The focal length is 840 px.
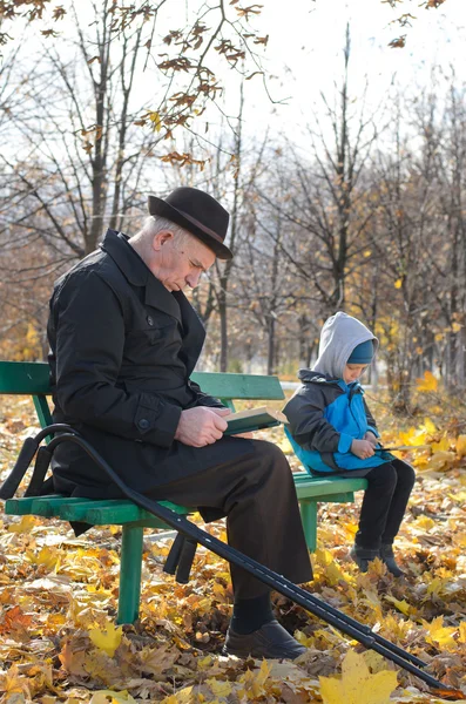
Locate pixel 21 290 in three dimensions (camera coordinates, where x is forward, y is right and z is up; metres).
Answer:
(21.45, -5.43, 1.58)

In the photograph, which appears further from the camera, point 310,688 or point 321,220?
point 321,220

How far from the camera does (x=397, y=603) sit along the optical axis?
342 cm

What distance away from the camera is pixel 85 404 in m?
2.74

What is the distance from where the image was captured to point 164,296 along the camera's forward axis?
3072 millimetres

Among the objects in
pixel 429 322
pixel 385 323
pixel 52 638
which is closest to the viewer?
pixel 52 638

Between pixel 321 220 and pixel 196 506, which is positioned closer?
pixel 196 506

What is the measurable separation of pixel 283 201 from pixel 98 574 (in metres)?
10.0

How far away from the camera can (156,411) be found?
280 centimetres

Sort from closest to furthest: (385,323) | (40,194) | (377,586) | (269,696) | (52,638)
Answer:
(269,696) → (52,638) → (377,586) → (40,194) → (385,323)

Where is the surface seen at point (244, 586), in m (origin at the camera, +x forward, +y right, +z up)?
(2.79, 0.04, -0.78)

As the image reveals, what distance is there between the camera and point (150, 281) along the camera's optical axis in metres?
3.03

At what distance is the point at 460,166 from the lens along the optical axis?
11.9 meters

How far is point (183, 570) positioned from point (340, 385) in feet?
5.45

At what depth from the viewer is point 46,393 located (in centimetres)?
325

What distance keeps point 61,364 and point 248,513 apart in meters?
0.80

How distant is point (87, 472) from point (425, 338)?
18893 mm

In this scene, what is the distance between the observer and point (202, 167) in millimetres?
4066

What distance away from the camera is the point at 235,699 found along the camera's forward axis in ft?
7.66

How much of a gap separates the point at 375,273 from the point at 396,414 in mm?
7106

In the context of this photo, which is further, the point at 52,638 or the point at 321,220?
the point at 321,220

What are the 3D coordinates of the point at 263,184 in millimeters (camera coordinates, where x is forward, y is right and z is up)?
(14281, 522, 2861)

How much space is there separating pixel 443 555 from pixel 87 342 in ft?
7.75
